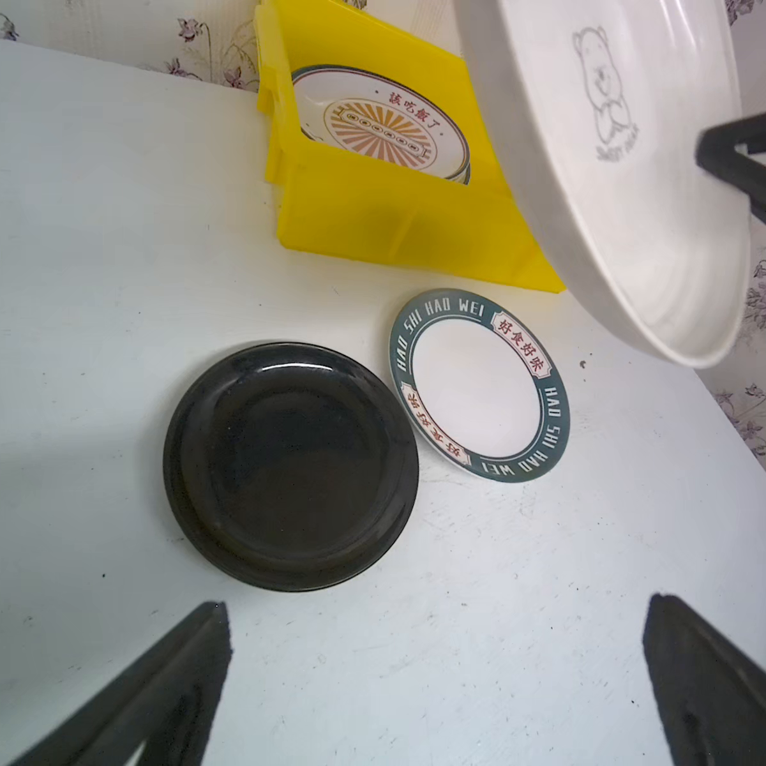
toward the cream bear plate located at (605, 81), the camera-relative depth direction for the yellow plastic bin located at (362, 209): closer
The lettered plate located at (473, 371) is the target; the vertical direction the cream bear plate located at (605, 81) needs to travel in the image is down.
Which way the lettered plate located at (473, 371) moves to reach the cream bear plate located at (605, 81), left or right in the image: right.
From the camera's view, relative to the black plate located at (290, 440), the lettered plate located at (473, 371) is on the right.
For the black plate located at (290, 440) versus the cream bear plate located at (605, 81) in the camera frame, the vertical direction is down.
